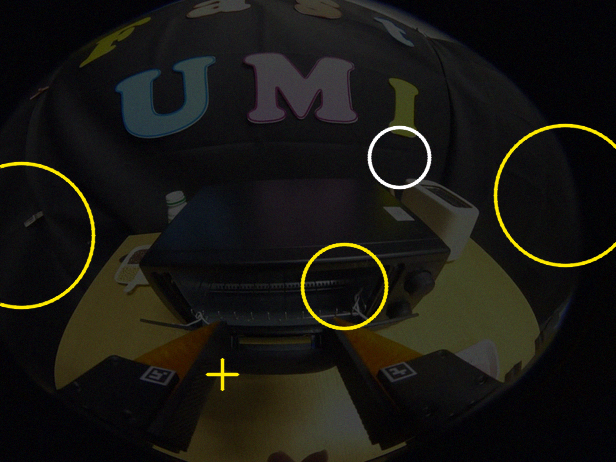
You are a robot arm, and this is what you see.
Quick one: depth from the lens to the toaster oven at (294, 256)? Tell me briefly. 6.9 in, roughly.
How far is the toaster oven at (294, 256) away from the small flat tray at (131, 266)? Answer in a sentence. They're about 18.3 in apart.
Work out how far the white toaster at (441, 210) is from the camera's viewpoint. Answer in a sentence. That's 16.0 in.
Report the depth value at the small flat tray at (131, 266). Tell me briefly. 14.6 in.
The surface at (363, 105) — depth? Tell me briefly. Somewhere near 23.8 in.
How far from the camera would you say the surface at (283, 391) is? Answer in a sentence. I'd say 7.9 in.
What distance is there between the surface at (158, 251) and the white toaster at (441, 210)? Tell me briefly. Roughly 20.2 in.
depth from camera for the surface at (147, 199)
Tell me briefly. Roughly 22.7 in.
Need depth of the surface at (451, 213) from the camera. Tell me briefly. Depth: 14.7 in.
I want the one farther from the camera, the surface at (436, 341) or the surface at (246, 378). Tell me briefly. the surface at (436, 341)
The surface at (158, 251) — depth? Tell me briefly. 6.8 in or so.
